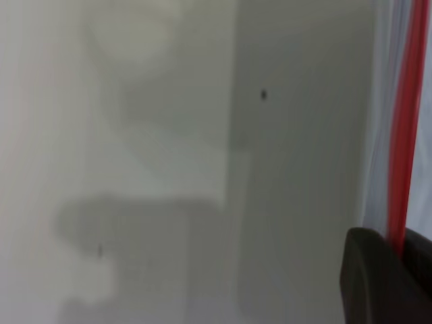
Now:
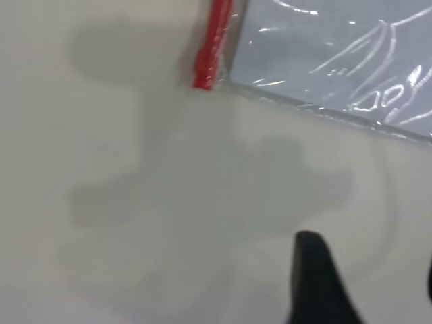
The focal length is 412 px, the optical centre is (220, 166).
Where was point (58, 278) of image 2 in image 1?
out of view
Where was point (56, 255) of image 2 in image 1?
out of view
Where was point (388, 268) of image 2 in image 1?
out of view
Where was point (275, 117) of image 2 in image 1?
out of view
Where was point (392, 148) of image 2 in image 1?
out of view
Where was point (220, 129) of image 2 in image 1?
out of view
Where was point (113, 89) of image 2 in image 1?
out of view
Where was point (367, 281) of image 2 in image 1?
out of view
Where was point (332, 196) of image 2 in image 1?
out of view
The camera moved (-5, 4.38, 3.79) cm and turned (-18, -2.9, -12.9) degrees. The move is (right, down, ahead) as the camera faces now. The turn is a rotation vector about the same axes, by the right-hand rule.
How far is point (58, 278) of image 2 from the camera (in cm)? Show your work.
Same point in image 1: out of view, so can't triangulate
Depth ≈ 22.5 cm
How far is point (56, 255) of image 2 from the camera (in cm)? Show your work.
Same point in image 1: out of view, so can't triangulate
Depth ≈ 22.1 cm
